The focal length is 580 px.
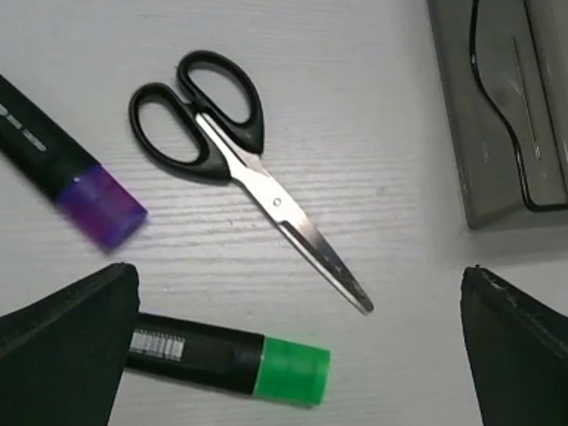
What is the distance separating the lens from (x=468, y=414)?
0.284m

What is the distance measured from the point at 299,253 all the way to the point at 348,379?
0.065m

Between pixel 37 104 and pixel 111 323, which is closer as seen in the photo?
pixel 111 323

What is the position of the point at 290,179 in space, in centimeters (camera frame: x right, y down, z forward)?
(0.4, -1.7, 29.7)

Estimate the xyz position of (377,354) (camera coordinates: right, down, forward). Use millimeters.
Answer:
(46, 70, 284)

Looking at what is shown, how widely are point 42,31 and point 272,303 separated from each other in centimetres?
17.6

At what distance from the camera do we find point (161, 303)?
27.3cm

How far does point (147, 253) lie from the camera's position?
27.7cm

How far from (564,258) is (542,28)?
139 mm

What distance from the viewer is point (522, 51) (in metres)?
0.337

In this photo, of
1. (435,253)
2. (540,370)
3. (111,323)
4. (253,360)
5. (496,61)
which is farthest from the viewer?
(496,61)

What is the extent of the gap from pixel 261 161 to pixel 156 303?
8.6 cm

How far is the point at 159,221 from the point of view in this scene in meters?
0.281

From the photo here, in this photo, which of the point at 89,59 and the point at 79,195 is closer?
the point at 79,195

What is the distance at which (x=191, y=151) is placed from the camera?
291mm

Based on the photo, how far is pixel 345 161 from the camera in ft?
0.996

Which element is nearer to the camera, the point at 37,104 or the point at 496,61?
the point at 37,104

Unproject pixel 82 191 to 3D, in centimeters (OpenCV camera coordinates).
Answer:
(-9.0, -1.0, 26.4)

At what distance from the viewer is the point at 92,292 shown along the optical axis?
0.408 feet

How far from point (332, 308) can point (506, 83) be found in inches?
6.56

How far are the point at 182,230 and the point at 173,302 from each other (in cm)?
3.5

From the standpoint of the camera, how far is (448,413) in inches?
11.15

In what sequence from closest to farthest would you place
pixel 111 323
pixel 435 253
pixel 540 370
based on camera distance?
pixel 540 370 → pixel 111 323 → pixel 435 253
